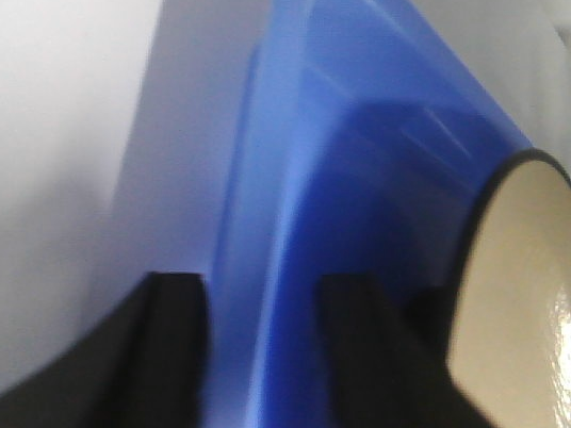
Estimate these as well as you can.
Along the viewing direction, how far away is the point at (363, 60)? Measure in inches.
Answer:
about 7.8 in
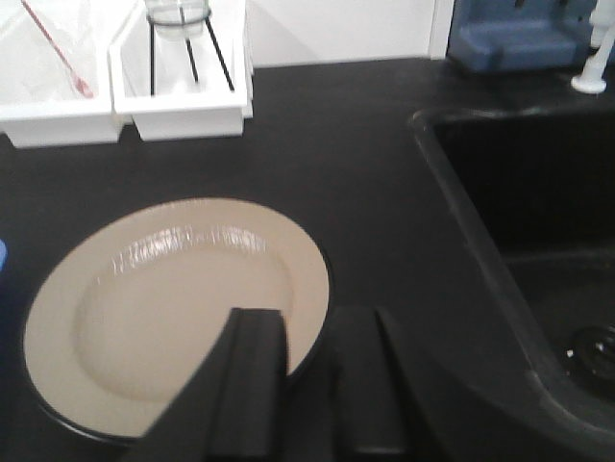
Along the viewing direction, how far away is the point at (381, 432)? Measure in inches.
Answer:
about 3.1 in
